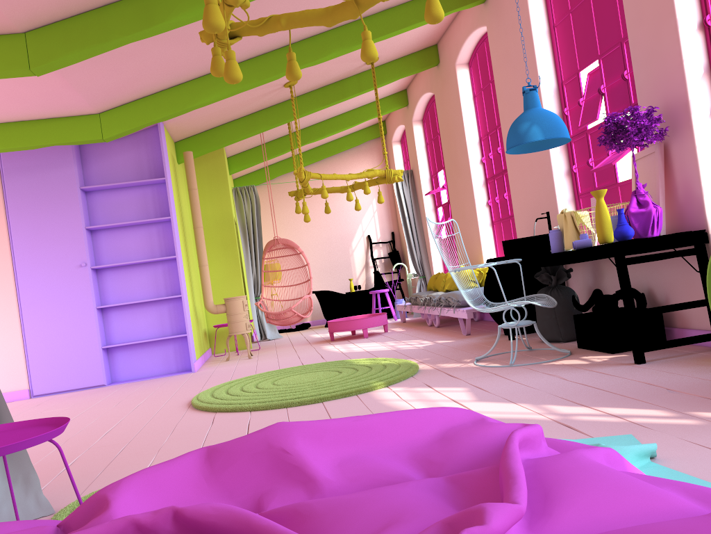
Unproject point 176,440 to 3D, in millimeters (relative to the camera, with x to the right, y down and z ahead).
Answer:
(-1088, 1007, 3732)

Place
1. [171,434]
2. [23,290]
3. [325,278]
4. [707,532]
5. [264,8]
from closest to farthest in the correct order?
[707,532] → [171,434] → [264,8] → [23,290] → [325,278]

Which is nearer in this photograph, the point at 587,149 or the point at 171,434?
the point at 171,434

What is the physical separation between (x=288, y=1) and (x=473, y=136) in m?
3.66

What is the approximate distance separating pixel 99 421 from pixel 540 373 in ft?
11.0

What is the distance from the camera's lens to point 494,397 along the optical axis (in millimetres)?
3673

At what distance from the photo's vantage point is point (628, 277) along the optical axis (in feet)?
13.4

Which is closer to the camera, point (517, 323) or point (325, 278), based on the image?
point (517, 323)

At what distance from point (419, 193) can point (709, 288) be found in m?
7.57

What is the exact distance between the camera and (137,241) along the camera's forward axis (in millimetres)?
7498

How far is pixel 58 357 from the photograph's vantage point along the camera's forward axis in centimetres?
708

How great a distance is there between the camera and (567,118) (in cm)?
619

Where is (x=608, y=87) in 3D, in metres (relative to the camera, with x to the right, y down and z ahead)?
(2.24, -1.65, 5.45)

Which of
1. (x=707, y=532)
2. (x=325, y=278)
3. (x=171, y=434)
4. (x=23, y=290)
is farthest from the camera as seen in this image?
(x=325, y=278)

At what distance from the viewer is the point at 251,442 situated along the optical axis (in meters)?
1.35

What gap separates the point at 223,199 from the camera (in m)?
9.59

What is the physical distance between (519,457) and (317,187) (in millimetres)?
12259

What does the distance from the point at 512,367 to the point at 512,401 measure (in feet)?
3.71

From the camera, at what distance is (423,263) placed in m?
11.3

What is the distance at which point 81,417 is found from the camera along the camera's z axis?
514cm

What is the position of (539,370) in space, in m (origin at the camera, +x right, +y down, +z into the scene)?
(1.29, 0.67, 4.32)

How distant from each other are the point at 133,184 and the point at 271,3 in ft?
9.64

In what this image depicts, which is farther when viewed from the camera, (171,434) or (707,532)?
(171,434)
